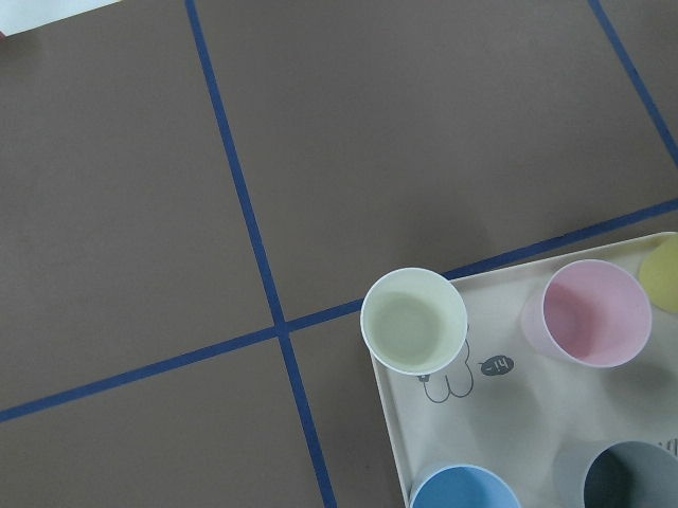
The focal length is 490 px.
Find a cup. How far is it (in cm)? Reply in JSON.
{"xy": [413, 312], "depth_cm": 41.3}
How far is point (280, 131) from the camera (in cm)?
45.7
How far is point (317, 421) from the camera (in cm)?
40.1
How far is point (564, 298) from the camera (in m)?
0.410
